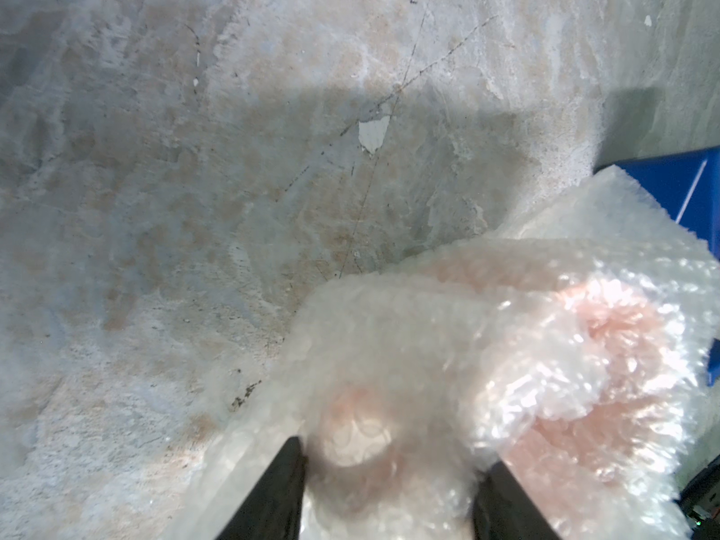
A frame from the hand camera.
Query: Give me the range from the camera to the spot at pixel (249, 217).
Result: approximately 14.4 centimetres
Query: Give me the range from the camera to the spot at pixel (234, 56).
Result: approximately 13.5 centimetres
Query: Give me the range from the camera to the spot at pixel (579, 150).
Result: approximately 20.5 centimetres
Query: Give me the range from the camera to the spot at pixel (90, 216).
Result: approximately 12.7 centimetres
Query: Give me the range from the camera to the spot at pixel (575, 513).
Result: approximately 8.7 centimetres
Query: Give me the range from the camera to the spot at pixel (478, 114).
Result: approximately 17.6 centimetres
